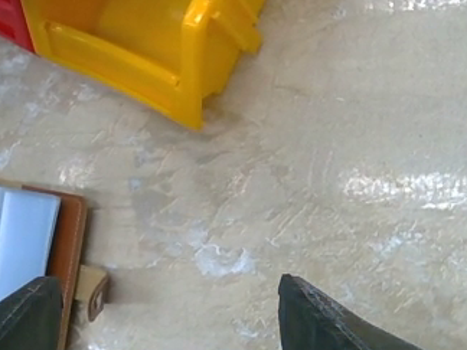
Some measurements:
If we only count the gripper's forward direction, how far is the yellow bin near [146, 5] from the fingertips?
Close to 241 mm.
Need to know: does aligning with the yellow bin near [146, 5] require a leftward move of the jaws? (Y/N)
Y
